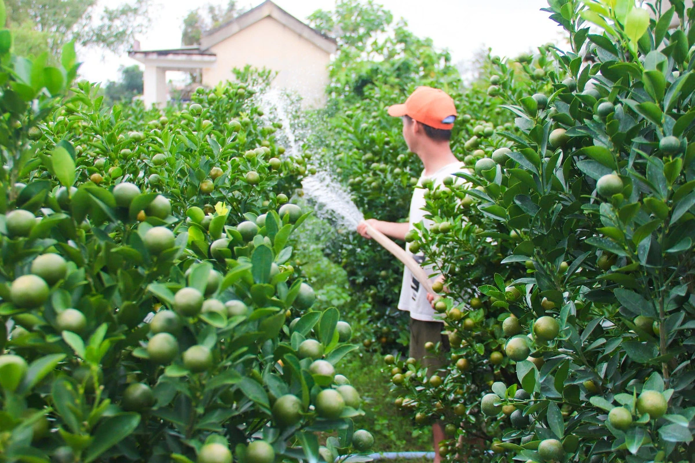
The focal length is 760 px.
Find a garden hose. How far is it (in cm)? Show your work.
Location: (400, 256)
Endpoints: (362, 221), (434, 291)
Size in pixels = sqrt((434 - 362)**2 + (291 - 221)**2) = 100 px
Real size ~ 38.9 cm
Depth = focal length * real size / size in pixels = 760 * 38.9 / 100 = 295.6 cm
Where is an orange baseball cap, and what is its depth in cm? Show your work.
Location: (427, 107)
Endpoints: (389, 106), (455, 111)
Size in pixels = sqrt((455 - 389)**2 + (111 - 106)**2) = 66 px
Real size ~ 27.3 cm
Depth = focal length * real size / size in pixels = 760 * 27.3 / 66 = 314.4 cm
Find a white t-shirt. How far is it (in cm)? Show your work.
Location: (409, 282)
Endpoints: (412, 318), (441, 168)
Size in pixels = sqrt((441 - 412)**2 + (318 - 168)**2) = 153 px
Real size ~ 61.2 cm
Depth = focal length * real size / size in pixels = 760 * 61.2 / 153 = 304.0 cm
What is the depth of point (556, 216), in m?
1.800
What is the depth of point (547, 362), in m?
1.766
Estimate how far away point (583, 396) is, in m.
1.773
